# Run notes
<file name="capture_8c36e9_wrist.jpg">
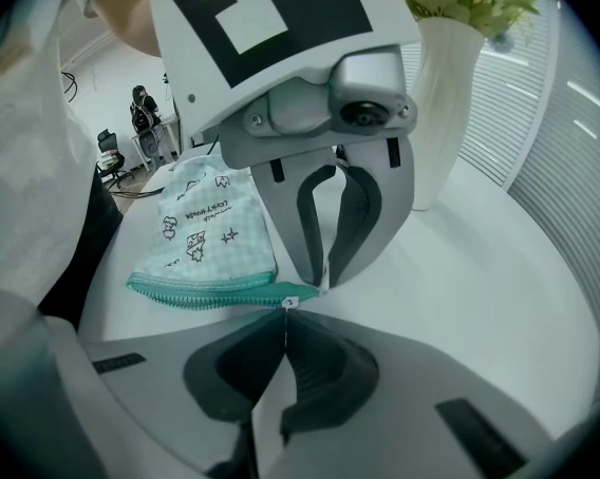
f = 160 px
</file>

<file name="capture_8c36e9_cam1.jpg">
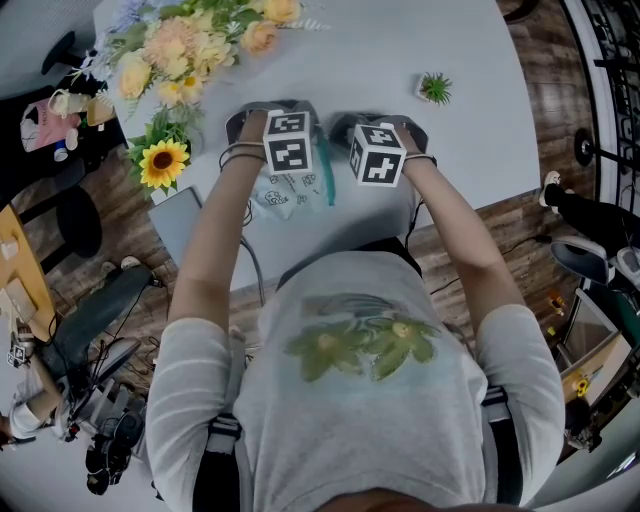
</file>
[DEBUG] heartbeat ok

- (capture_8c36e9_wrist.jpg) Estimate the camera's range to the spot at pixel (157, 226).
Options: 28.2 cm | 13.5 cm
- 13.5 cm
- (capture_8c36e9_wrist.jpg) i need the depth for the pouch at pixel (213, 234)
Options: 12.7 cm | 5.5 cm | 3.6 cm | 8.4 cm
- 12.7 cm
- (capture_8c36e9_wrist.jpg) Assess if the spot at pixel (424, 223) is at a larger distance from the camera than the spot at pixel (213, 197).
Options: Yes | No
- Yes
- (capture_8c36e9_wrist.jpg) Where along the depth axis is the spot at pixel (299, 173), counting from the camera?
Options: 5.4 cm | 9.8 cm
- 9.8 cm
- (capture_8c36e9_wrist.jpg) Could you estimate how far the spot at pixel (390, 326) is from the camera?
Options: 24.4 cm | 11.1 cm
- 11.1 cm
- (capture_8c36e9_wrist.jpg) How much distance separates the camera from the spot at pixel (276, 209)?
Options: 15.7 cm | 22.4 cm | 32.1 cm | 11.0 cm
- 11.0 cm
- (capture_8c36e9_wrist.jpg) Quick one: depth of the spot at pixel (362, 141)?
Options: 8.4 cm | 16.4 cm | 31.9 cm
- 8.4 cm
